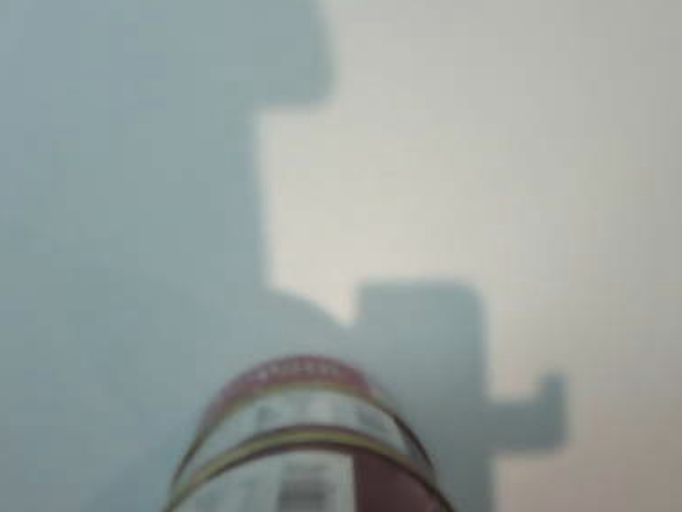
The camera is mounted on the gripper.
distant one of the surface at (x=271, y=137), the surface at (x=268, y=509) - the surface at (x=271, y=137)
estimated depth of the surface at (x=499, y=207) - 19.4 cm
depth of the surface at (x=406, y=286) - 19.3 cm
estimated depth of the surface at (x=183, y=61) - 18.4 cm
Euclidean the surface at (x=499, y=207)–the surface at (x=183, y=61) - 8.0 cm
